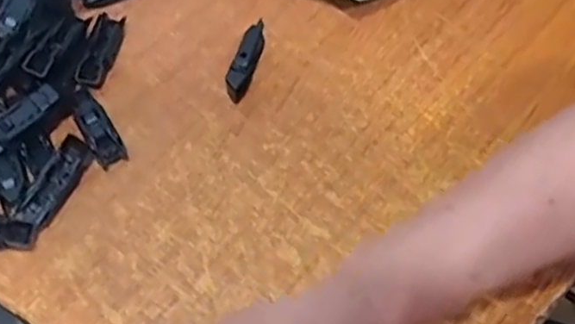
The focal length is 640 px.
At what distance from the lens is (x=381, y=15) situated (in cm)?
52.4

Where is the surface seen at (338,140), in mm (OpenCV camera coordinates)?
(36, -16, 468)

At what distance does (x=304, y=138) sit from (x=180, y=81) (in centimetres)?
10.6

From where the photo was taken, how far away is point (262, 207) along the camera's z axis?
0.441 metres

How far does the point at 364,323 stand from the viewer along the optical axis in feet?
0.991

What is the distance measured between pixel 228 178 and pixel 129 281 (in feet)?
0.323

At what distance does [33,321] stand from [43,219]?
6.9cm

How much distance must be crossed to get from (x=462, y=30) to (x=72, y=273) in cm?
34.4

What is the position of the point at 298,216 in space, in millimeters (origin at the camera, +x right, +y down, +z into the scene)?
(7, 37, 438)

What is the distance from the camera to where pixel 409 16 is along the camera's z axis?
1.705ft

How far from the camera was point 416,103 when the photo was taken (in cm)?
48.3

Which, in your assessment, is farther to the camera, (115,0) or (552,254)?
(115,0)

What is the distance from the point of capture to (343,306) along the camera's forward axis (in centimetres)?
30.4

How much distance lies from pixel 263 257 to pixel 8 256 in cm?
17.0

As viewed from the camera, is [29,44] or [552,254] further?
[29,44]

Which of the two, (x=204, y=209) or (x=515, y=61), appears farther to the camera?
(x=515, y=61)

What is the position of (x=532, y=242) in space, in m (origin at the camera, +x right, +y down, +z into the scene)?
(0.117, 0.039, 0.316)

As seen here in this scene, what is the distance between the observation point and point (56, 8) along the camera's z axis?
490mm

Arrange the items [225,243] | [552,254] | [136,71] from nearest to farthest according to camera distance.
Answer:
[552,254] → [225,243] → [136,71]

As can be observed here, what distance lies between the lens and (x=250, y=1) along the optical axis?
52.5 cm

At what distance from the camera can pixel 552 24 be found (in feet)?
1.702

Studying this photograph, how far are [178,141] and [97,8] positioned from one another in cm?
14.7

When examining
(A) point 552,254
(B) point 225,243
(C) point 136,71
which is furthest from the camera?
(C) point 136,71
